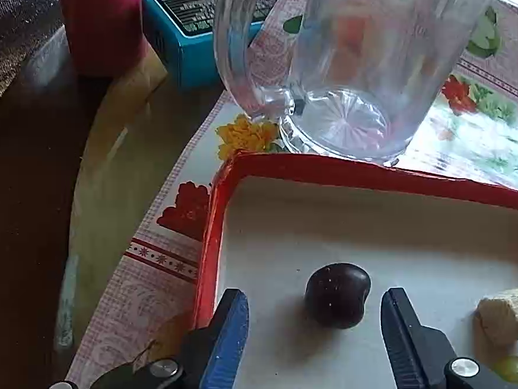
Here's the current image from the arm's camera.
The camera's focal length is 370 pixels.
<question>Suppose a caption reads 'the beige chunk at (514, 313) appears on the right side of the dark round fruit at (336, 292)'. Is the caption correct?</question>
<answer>Yes.</answer>
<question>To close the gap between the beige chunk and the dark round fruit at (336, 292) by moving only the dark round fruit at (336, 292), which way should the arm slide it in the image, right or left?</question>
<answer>Right.</answer>
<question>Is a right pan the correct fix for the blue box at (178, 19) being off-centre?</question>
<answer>No.</answer>
